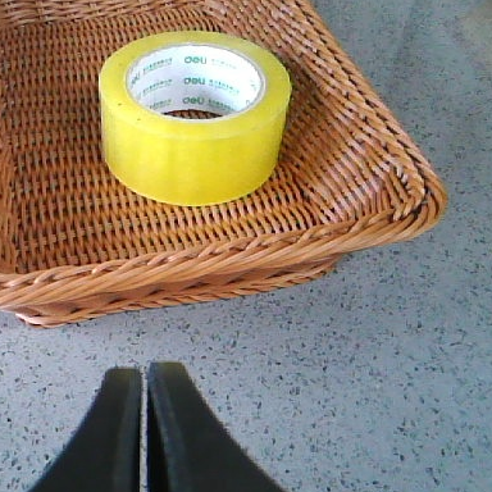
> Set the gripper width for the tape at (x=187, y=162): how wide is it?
around 0.102 meters
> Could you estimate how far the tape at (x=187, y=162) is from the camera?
around 0.336 meters
